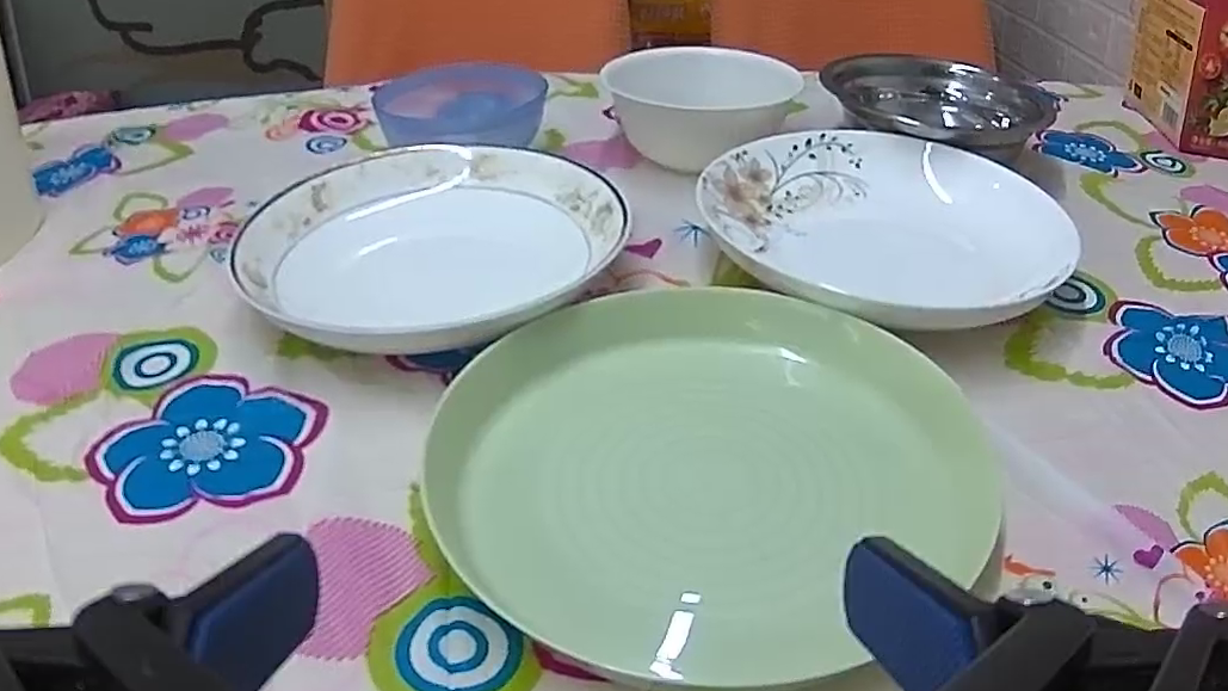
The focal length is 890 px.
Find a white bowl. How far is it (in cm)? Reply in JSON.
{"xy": [659, 116], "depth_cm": 46.5}
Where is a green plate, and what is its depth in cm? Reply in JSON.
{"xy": [659, 476], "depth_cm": 29.1}
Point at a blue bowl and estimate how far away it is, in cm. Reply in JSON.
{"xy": [460, 88], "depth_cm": 53.7}
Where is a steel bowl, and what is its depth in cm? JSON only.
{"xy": [930, 99], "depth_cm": 53.3}
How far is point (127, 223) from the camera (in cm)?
46.6
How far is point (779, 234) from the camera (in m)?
0.42
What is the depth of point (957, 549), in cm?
25.4
